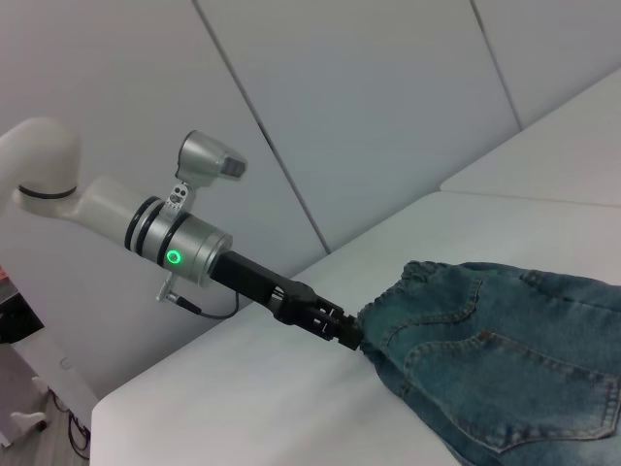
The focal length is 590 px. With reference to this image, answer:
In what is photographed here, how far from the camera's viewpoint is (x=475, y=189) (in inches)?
37.28

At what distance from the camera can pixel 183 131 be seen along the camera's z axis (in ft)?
2.968

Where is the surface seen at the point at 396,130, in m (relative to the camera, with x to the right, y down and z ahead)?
(0.136, -0.178, 1.008)

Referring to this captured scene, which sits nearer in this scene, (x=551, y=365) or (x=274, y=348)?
(x=551, y=365)

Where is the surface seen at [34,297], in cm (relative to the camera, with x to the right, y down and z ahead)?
(-43.0, 9.6, 90.4)

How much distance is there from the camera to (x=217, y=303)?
1.006m

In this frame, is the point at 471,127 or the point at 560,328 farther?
the point at 471,127

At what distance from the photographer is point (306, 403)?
61.1 cm

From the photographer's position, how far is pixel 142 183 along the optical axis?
905mm

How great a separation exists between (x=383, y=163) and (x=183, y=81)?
35.7cm

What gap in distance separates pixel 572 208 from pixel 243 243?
506 millimetres

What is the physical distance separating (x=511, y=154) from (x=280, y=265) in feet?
1.443

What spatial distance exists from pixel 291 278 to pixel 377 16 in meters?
0.451

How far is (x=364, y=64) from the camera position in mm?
965

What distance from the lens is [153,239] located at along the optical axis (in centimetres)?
54.2

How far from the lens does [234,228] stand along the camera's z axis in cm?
96.6

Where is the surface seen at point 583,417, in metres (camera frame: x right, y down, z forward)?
(0.184, 0.127, 0.409)

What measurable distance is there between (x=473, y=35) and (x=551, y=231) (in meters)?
0.457

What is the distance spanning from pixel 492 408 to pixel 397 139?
0.635 metres

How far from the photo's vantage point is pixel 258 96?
3.047 ft

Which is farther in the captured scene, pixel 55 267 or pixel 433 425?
pixel 55 267
